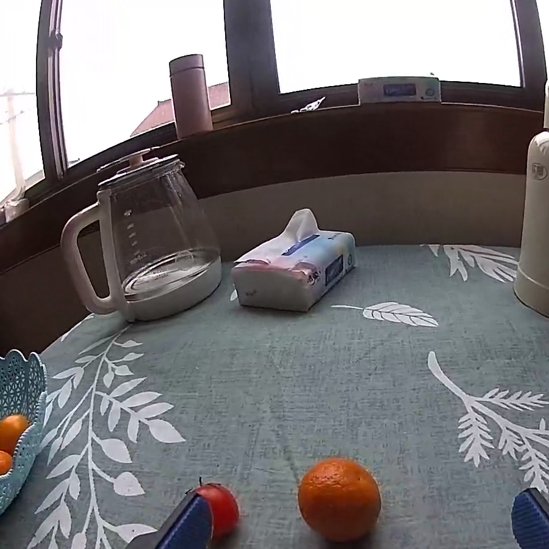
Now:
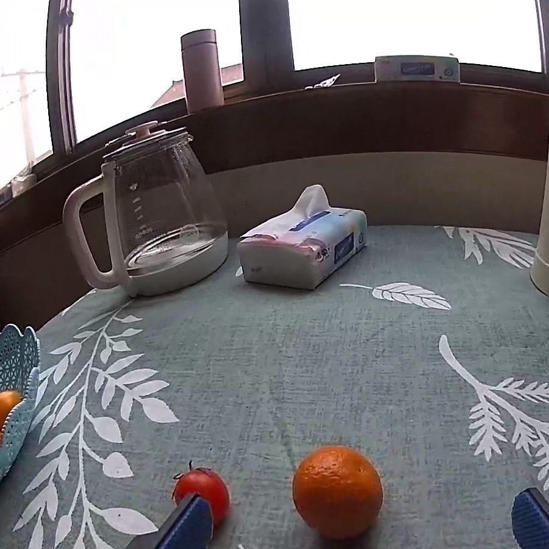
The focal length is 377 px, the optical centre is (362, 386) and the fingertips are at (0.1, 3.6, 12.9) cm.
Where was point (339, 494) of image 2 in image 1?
[341, 501]
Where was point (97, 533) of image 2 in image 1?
[112, 548]
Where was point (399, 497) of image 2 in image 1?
[396, 503]
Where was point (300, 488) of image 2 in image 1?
[305, 498]
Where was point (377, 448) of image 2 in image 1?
[374, 459]
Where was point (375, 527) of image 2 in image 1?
[375, 531]
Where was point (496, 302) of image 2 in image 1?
[482, 317]
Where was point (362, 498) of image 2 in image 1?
[362, 504]
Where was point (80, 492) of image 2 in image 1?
[92, 510]
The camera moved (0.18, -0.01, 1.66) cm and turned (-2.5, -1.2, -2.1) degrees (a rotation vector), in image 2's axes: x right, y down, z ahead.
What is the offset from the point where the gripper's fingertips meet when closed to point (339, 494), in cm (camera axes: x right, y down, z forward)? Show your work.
Same point in image 1: (341, 501)
Lens distortion: too large to triangulate
Depth ≈ 14.5 cm
Right of the camera = (x - centre x) * depth / focal length = (339 - 362) * 14.5 / 377 = -0.9 cm
Down from the camera = (y - centre y) * depth / focal length = (494 - 386) * 14.5 / 377 = 4.2 cm
Offset = (right, down, depth) - fingertips = (-0.9, 4.2, 14.5) - (0.1, 3.6, 12.9) = (-1.0, 0.6, 1.6) cm
Would closing now pinch that exact spot? maybe
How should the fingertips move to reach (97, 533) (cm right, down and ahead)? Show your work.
Same point in image 1: (112, 548)
Lens distortion: too large to triangulate
Depth ≈ 15.8 cm
Right of the camera ≈ -14.7 cm
Down from the camera ≈ 8.1 cm
Offset = (right, down, depth) - fingertips = (-14.7, 8.1, 15.8) - (0.1, 3.6, 12.9) = (-14.8, 4.5, 2.9) cm
Would closing now pinch that exact spot? no
